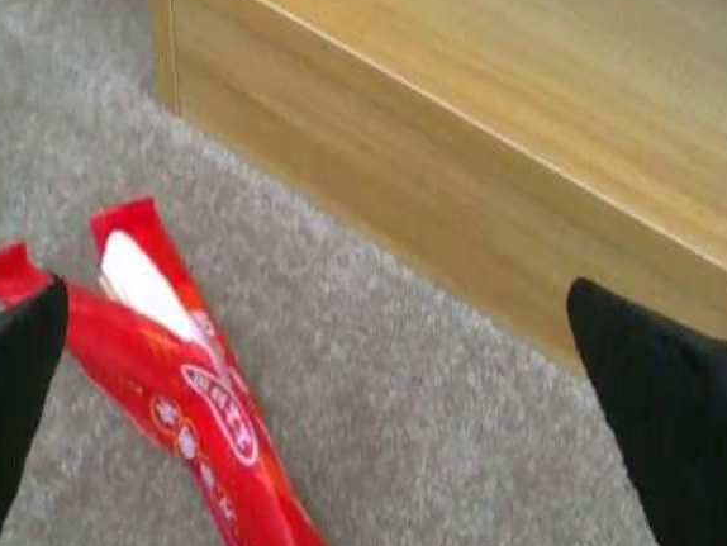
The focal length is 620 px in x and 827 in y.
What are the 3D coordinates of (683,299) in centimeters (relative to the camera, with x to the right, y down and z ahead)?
(14.2, 1.0, 30.0)

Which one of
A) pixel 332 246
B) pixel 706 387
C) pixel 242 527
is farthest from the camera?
pixel 332 246

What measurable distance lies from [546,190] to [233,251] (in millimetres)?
163

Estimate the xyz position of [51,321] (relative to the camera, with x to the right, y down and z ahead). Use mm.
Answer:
(-59, 7, 109)

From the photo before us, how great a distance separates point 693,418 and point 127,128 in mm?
344

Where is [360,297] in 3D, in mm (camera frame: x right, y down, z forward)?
(-3, 10, 344)

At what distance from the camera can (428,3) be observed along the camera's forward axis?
0.332 meters

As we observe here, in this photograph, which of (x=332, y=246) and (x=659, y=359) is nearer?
(x=659, y=359)

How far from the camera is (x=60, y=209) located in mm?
331

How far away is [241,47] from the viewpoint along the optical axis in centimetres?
33.4

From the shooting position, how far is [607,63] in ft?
1.098

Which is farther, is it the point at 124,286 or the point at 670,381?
the point at 124,286

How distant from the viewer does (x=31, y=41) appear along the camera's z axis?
38.4cm

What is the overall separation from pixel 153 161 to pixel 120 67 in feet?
0.219

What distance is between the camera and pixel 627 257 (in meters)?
0.302

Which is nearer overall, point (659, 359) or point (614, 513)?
point (659, 359)

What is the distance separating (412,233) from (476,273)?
0.125 feet

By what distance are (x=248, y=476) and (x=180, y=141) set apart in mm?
184

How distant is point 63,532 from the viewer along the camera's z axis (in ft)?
0.844

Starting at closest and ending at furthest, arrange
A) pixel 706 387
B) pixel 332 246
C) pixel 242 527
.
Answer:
pixel 706 387 < pixel 242 527 < pixel 332 246

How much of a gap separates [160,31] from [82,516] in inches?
8.31

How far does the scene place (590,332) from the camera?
12.1cm

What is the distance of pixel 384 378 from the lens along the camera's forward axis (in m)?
0.326
